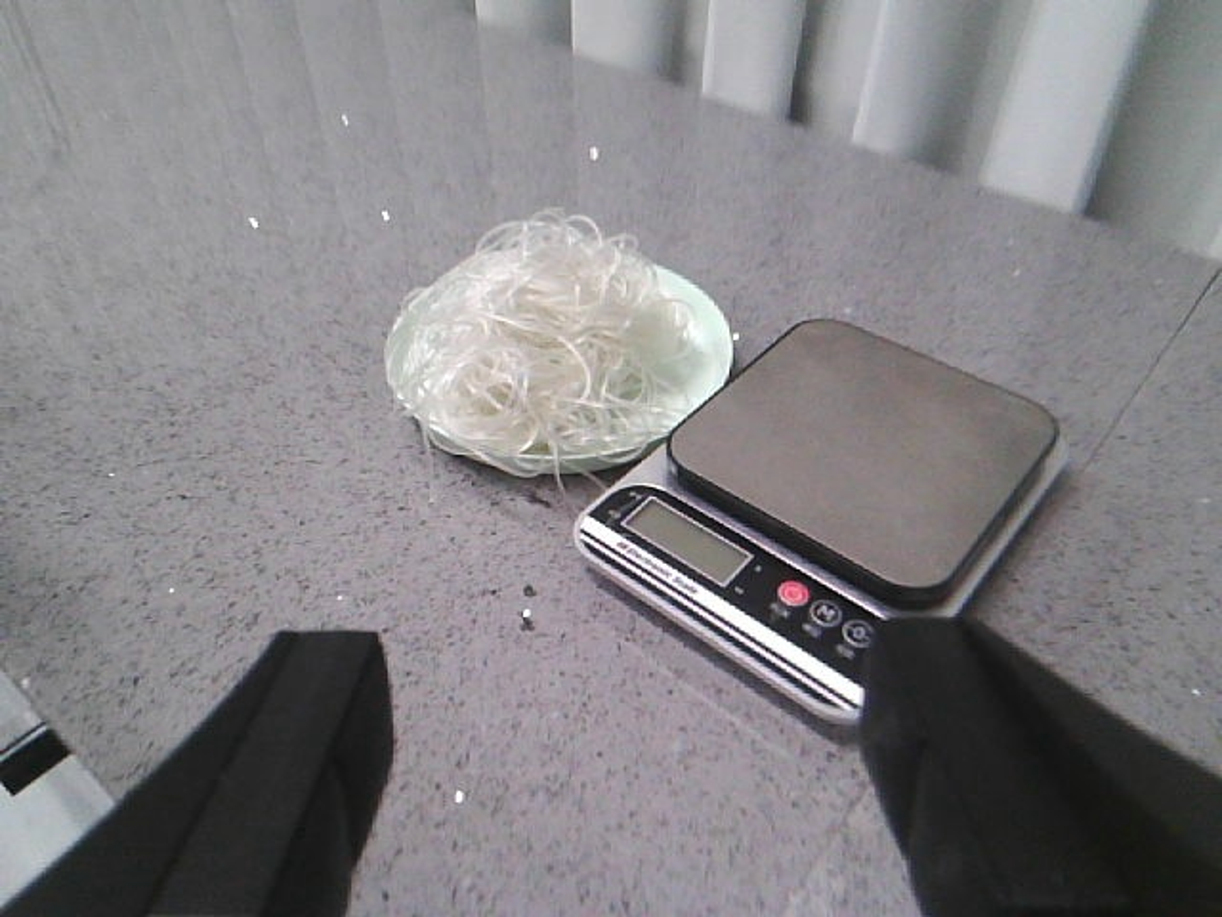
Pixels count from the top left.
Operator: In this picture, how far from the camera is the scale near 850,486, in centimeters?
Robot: 40.8 centimeters
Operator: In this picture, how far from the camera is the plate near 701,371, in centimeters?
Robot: 49.9 centimeters
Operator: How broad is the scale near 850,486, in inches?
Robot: 5.6 inches
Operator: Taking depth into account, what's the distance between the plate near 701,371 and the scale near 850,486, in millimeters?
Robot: 120 millimeters
